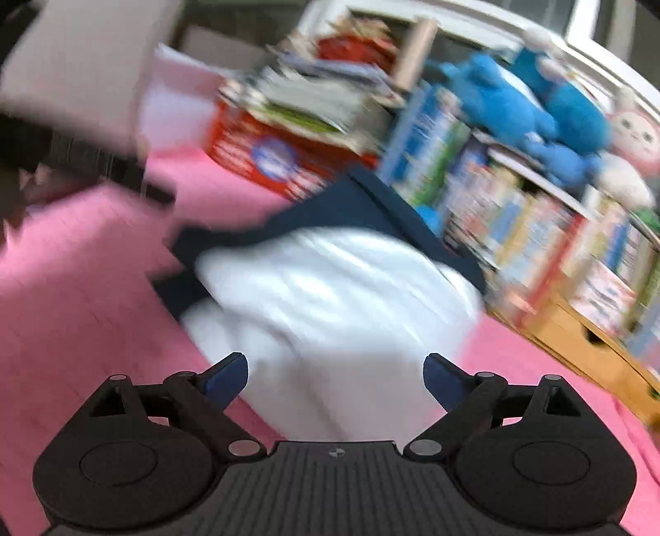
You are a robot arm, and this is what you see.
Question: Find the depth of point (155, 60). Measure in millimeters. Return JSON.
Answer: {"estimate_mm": 343}

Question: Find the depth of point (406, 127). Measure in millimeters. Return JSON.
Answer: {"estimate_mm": 435}

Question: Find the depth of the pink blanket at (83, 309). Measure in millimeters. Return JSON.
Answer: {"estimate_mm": 176}

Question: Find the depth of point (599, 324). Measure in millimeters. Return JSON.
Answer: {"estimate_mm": 392}

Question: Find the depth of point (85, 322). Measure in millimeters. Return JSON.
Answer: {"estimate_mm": 169}

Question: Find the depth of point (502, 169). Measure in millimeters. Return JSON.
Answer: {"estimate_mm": 426}

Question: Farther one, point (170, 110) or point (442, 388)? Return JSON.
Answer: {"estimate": "point (170, 110)"}

